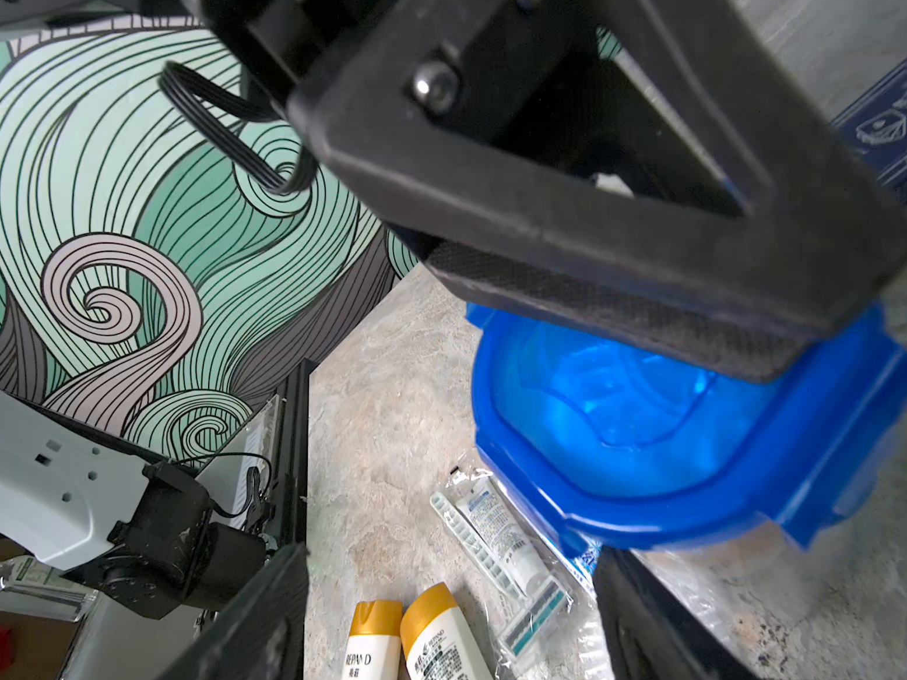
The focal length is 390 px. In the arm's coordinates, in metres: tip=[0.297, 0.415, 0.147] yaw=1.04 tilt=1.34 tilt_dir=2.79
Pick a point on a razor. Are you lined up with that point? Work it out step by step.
Razor: pixel (531, 620)
Going straight down, the gripper lands at: (641, 669)
Error right in the image ≈ -0.049 m
Error up in the image ≈ 0.024 m
Image right, in the arm's axes = (cos(yaw), sin(yaw)) = (cos(1.04), sin(1.04)) = (0.506, 0.862)
Image up, in the arm's axes = (-sin(yaw), cos(yaw)) = (-0.862, 0.506)
Move = error right × image right + error up × image up = -0.049 × (0.506, 0.862) + 0.024 × (-0.862, 0.506) = (-0.045, -0.030) m
New position = tip + move = (0.297, 0.415) + (-0.045, -0.030) = (0.252, 0.385) m
Length of the move = √((-0.045)² + (-0.030)²) = 0.054 m
Lined up (within 0.02 m)? 0.054 ≥ 0.02, so no
